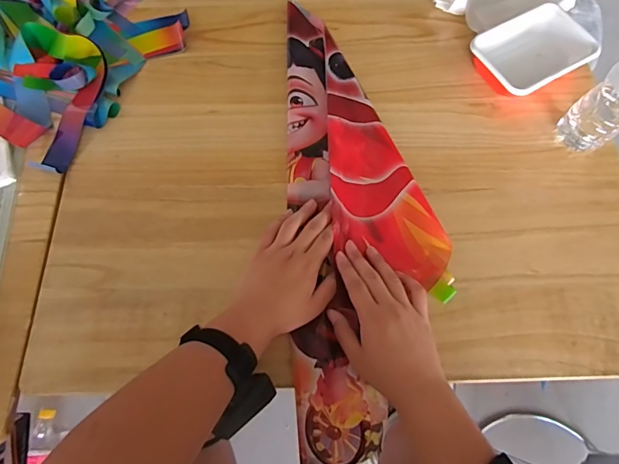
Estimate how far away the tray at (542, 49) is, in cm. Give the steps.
Opposite edges: (489, 75), (582, 26)
Physical span ≈ 15.7 cm
Apparent span = sqrt((582 - 489)^2 + (75 - 26)^2) = 105 px
Focal length ≈ 430 px
Distance = focal length * physical span / apparent span = 430 * 15.7 / 105 = 64.3 cm
